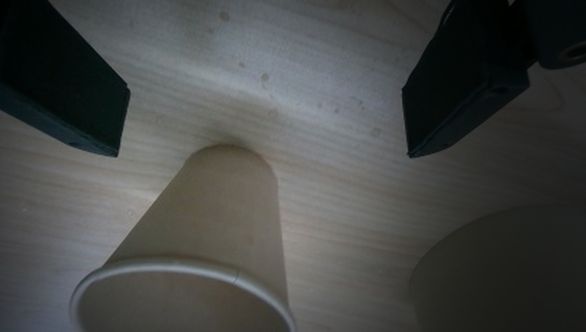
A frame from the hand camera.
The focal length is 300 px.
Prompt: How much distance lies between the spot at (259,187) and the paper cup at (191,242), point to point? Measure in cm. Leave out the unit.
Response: 4.9

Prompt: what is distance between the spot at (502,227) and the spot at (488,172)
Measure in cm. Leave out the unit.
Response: 3.6

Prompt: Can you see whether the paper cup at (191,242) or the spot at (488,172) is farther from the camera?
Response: spot at (488,172)

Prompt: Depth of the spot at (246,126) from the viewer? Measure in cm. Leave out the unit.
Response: 14.9

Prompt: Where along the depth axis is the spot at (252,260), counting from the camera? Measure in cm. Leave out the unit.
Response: 9.4

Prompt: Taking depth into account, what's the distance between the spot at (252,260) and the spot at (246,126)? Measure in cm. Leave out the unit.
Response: 7.4

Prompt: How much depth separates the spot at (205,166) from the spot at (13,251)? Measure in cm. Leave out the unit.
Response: 6.4

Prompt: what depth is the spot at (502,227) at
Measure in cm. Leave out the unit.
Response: 17.4

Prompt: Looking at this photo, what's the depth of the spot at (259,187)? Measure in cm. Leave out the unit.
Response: 13.4

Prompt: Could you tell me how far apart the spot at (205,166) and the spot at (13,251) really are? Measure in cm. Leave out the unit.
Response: 17.0

